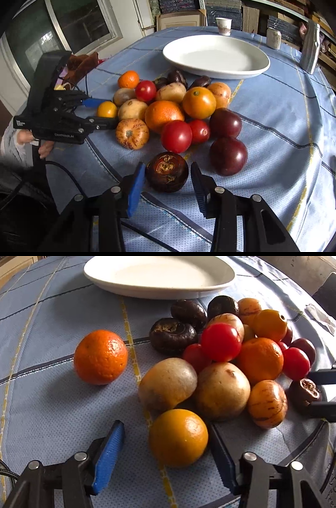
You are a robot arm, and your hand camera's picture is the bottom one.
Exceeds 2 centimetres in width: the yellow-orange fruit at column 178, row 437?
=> Yes.
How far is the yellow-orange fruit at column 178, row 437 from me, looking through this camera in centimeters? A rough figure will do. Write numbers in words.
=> Nine centimetres.
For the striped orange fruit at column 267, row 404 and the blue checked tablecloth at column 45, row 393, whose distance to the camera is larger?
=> The blue checked tablecloth.
